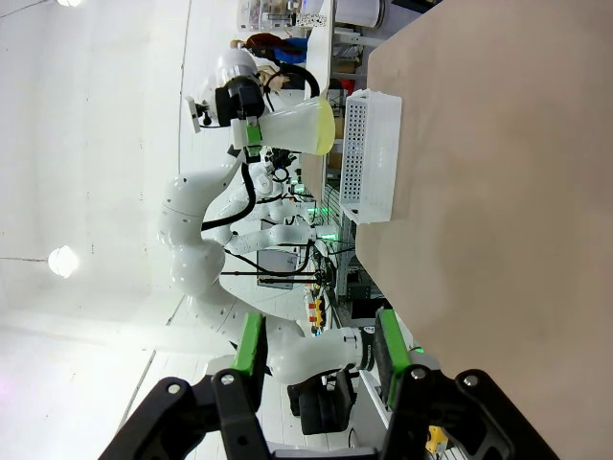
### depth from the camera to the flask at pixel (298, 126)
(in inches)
The flask at pixel (298, 126) sits 22.3 inches from the camera.

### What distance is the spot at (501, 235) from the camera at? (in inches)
The spot at (501, 235) sits 14.4 inches from the camera.

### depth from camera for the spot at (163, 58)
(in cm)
From where the picture was taken, the spot at (163, 58) is about 341.3 centimetres away.

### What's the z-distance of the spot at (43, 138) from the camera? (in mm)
Along the camera's viewing axis, the spot at (43, 138) is 3333 millimetres out.

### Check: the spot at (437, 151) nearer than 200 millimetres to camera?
nope

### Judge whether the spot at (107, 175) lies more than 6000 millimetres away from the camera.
nope

